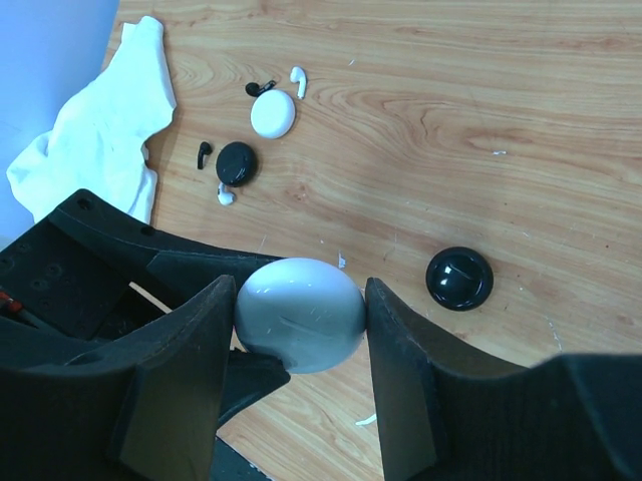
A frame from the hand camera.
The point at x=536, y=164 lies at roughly 0.29 m from the camera.
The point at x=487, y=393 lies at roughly 0.05 m from the camera.
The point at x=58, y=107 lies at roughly 0.59 m from the camera.
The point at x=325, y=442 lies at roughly 0.35 m from the camera.
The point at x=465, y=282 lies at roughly 0.29 m from the camera.
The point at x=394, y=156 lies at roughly 0.34 m from the camera.
